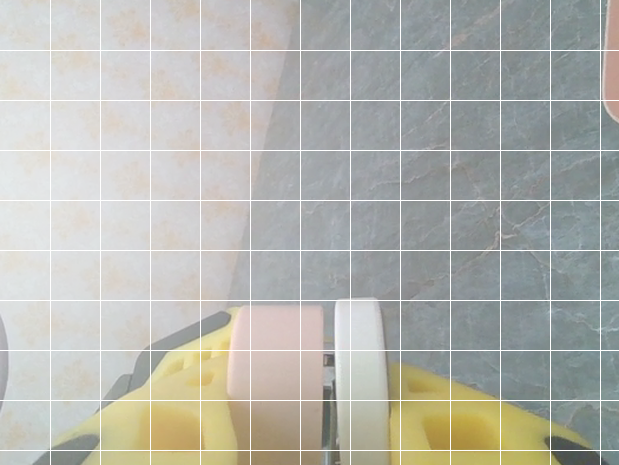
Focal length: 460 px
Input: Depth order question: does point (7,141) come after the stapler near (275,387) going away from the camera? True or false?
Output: True.
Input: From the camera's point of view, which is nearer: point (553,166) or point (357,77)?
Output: point (553,166)
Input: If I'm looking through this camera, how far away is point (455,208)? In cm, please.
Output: 29.3
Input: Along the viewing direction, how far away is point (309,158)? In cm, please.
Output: 51.7
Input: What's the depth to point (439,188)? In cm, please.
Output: 31.2
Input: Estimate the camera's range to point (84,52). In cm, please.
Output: 63.1
